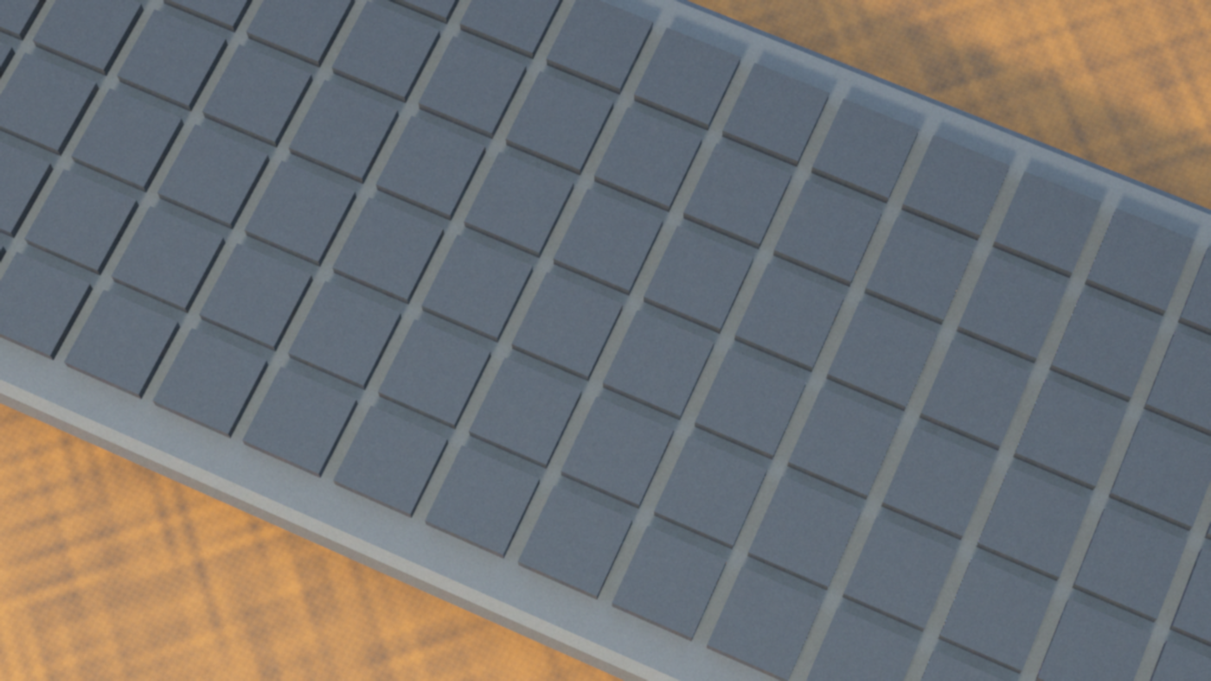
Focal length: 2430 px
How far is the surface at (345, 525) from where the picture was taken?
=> about 17.9 inches
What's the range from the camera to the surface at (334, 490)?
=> about 18.0 inches
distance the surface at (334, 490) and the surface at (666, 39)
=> about 4.4 inches
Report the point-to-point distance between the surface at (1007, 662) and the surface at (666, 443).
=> about 2.9 inches
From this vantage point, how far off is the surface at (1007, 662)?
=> about 17.4 inches
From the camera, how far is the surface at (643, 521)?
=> about 17.9 inches
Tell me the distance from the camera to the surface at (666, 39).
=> about 19.0 inches
